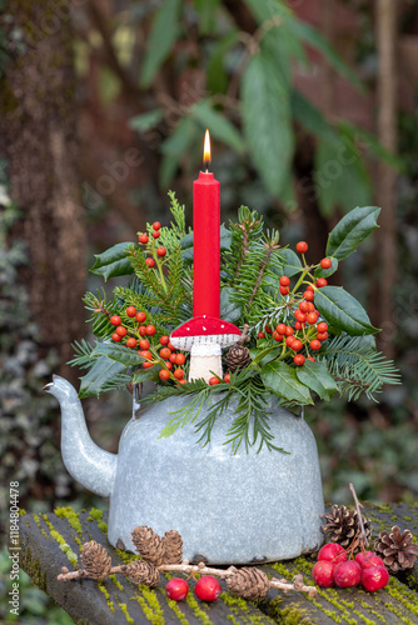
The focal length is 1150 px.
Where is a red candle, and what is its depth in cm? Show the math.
Pixel: (205, 240)
Opposite edges: (205, 313), (208, 133)
Apparent size = √((208 - 205)² + (313 - 133)²) = 180 px
Actual size ≈ 16.9 cm
Distance from the camera = focal length · actual size / apparent size = 1150 · 16.9 / 180 = 108.0 cm
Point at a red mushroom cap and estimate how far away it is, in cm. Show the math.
Pixel: (204, 333)
Opposite edges: (170, 336), (239, 330)
Apparent size = √((239 - 170)² + (336 - 330)²) = 69 px
Actual size ≈ 6.4 cm
Distance from the camera = focal length · actual size / apparent size = 1150 · 6.4 / 69 = 106.7 cm
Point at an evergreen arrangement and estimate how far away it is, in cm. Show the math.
Pixel: (254, 300)
Opposite edges: (91, 320), (377, 330)
Apparent size = √((377 - 91)² + (330 - 320)²) = 286 px
Actual size ≈ 27.4 cm
Distance from the camera = focal length · actual size / apparent size = 1150 · 27.4 / 286 = 110.2 cm
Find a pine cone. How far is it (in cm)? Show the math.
Pixel: (344, 525)
Opposite edges: (322, 515), (371, 533)
Apparent size = √((371 - 322)² + (533 - 515)²) = 52 px
Actual size ≈ 5.0 cm
Distance from the camera = focal length · actual size / apparent size = 1150 · 5.0 / 52 = 110.6 cm
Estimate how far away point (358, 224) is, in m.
1.087
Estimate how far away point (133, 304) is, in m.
1.115
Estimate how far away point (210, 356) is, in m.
1.081
